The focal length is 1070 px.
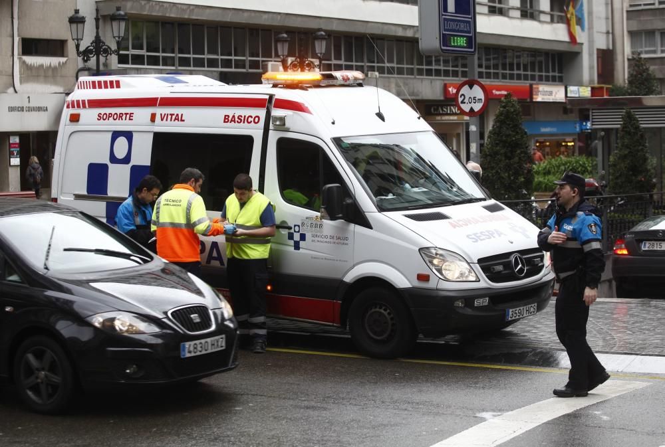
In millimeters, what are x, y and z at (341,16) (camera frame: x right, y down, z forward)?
(361, -8321, 43250)

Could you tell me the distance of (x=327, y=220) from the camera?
9805mm

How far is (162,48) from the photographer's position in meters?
37.1

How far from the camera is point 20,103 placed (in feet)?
111

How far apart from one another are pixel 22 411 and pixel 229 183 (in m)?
3.66

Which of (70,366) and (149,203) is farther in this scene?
(149,203)

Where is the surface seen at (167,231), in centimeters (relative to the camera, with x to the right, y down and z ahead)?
(-156, 8, 1012)

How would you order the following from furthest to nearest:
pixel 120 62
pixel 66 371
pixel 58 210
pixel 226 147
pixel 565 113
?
1. pixel 565 113
2. pixel 120 62
3. pixel 226 147
4. pixel 58 210
5. pixel 66 371

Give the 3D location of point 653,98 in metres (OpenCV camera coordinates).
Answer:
(6.84, -2.66, 22.91)

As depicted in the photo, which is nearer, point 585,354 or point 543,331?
point 585,354

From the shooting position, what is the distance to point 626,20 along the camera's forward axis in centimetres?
6806

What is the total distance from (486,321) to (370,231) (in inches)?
50.4

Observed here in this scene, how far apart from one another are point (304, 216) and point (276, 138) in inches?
32.6

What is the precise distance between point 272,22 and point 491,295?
32.3m

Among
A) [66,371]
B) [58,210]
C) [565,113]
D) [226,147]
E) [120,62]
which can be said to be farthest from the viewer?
[565,113]

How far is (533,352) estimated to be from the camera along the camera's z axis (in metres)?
9.67

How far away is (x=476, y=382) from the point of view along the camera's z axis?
8.55 meters

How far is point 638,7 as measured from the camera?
72.7 m

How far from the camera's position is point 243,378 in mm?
8797

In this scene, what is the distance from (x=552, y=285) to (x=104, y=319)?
4713 mm

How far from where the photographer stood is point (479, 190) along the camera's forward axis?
10547 millimetres

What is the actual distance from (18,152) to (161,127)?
2490 centimetres

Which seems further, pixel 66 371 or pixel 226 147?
pixel 226 147
